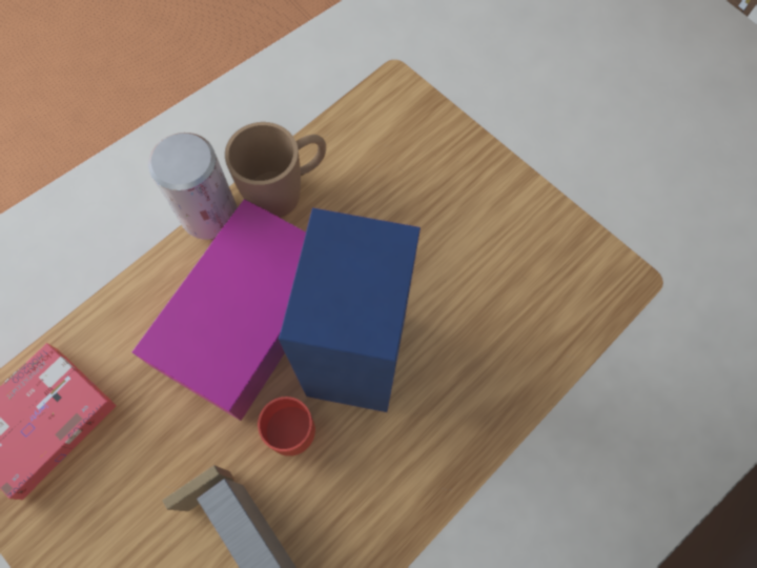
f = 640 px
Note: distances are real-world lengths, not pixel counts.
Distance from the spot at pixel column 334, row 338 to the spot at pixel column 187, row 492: 22.4 cm
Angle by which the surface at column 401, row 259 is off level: 0 deg
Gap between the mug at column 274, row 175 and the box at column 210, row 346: 0.6 cm
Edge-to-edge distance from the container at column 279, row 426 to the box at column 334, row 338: 1.2 cm
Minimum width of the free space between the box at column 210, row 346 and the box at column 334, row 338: 0.9 cm
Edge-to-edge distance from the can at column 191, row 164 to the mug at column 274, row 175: 0.6 cm
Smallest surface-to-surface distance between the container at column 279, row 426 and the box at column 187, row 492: 4.5 cm
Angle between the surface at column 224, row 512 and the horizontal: 0 deg
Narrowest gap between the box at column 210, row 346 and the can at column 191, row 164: 1.7 cm
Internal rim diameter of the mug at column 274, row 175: 6.8 cm
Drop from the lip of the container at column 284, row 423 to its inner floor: 4.4 cm
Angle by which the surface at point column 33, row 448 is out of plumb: 90 deg
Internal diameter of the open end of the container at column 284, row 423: 4.8 cm
